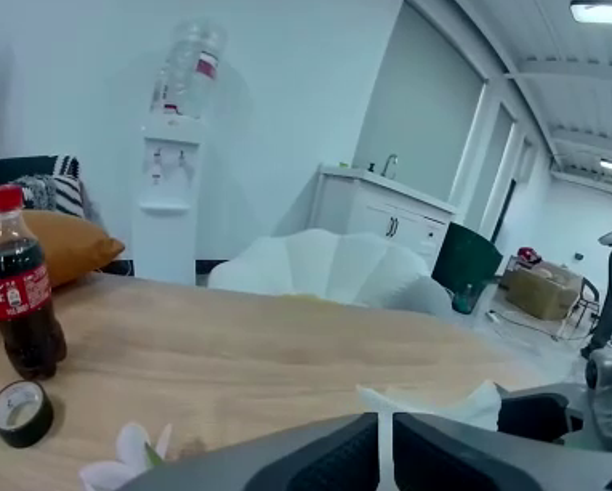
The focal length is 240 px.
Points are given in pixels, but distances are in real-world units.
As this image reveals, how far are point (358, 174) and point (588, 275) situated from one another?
4603 mm

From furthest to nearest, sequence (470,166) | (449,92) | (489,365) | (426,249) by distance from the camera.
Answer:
(470,166) → (449,92) → (426,249) → (489,365)

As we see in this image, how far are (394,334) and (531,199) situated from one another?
184.74 inches

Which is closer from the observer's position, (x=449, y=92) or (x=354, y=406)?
(x=354, y=406)

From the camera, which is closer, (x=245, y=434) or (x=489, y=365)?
(x=245, y=434)

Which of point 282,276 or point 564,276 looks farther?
point 564,276

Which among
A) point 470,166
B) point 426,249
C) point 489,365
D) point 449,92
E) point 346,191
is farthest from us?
point 470,166

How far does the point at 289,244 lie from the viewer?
1.11 meters

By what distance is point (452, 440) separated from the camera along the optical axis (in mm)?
50

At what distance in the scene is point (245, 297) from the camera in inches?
14.91

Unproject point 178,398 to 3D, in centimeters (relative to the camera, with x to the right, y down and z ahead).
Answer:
(-11.6, 12.0, 18.1)

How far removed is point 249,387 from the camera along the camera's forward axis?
0.20 m

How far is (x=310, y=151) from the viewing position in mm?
1626

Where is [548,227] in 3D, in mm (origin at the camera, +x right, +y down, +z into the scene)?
(4338, -603, 3085)

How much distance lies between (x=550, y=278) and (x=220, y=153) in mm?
3290

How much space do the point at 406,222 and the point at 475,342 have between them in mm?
1277

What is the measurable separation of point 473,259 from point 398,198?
3.196ft

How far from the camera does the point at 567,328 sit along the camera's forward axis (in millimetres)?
1592

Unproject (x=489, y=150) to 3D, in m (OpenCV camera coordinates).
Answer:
(2.211, -1.362, 2.510)

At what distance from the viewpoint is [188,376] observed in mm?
208

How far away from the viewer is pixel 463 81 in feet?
6.67

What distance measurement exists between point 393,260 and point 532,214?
14.057ft

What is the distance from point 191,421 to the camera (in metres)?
0.16
